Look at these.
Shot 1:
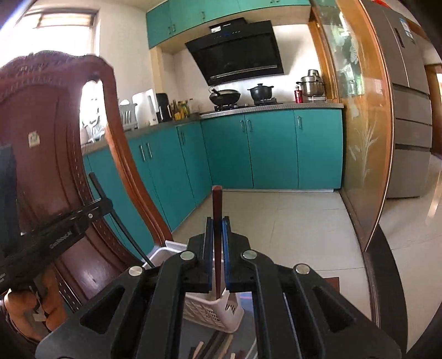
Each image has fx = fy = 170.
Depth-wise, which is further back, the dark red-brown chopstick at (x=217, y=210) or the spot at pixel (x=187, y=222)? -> the spot at pixel (x=187, y=222)
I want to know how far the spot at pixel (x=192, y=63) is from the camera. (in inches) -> 68.6 inches
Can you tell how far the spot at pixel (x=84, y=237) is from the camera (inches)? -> 8.3 inches
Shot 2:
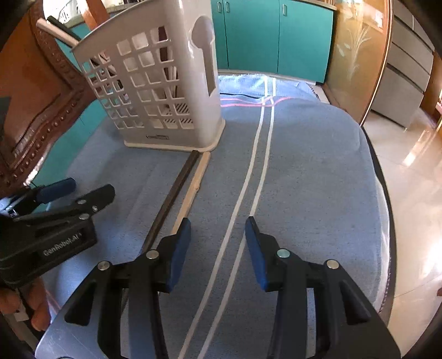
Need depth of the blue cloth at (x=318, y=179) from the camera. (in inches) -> 5.2 inches
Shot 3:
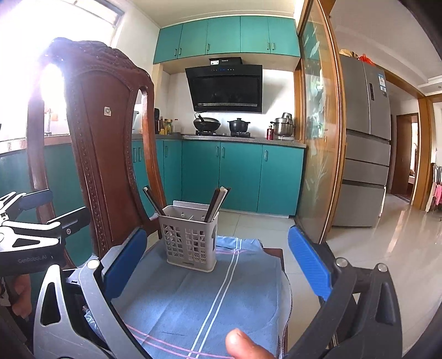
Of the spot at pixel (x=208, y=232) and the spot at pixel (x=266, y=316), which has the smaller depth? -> the spot at pixel (x=266, y=316)
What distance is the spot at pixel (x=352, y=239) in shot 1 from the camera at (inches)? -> 30.4 inches
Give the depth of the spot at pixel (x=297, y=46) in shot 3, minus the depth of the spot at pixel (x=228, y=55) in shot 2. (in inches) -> 6.7 inches
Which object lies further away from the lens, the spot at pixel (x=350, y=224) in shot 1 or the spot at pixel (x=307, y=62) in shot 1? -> the spot at pixel (x=307, y=62) in shot 1
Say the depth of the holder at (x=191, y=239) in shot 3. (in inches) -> 15.0 inches
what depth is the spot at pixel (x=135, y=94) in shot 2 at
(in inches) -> 5.0 inches
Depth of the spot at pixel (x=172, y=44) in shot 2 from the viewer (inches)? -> 3.3 inches
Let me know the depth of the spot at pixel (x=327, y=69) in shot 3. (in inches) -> 31.5 inches
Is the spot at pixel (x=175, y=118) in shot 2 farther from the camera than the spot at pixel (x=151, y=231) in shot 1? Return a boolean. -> false
